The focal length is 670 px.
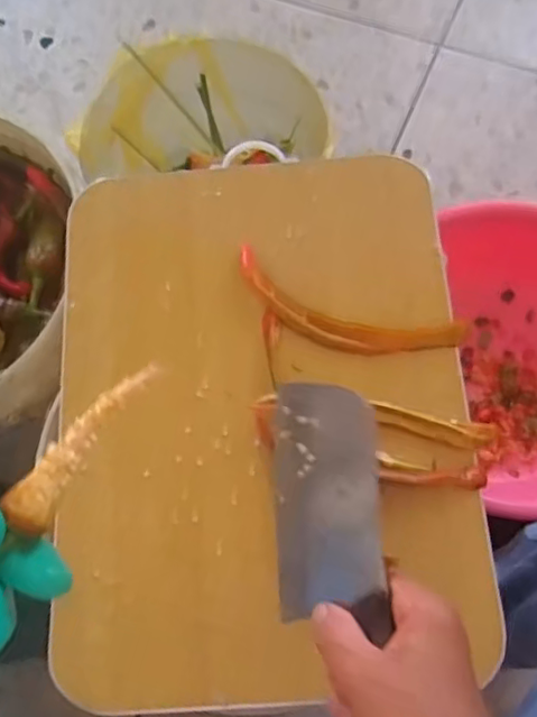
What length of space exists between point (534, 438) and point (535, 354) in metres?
0.117

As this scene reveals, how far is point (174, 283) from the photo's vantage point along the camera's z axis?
515mm

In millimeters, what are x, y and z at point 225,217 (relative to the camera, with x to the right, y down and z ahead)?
(-34, -112, 533)

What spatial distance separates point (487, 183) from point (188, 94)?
0.463 m

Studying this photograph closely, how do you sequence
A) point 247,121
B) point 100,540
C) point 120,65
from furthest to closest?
point 247,121 → point 120,65 → point 100,540

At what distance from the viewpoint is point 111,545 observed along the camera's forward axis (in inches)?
17.78

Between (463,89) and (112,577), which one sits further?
(463,89)

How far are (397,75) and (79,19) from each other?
520mm

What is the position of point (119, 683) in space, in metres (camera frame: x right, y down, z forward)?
(-0.098, 0.213, 0.431)

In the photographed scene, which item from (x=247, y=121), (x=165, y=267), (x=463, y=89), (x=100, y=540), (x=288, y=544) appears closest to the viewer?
(x=288, y=544)

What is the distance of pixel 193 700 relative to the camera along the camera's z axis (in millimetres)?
426

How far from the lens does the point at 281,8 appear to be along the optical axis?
1087 millimetres

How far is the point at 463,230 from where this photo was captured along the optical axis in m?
0.903

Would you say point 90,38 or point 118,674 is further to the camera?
point 90,38

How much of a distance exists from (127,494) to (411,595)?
0.209 m

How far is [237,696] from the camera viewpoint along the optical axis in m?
0.423

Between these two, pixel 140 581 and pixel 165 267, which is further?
pixel 165 267

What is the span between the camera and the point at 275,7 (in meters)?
1.088

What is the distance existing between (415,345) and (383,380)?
0.118 feet

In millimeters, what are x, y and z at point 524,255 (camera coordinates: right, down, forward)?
(330, -133, 880)

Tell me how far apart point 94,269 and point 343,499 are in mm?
273

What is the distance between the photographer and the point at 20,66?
3.450 ft

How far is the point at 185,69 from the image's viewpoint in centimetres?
70.9
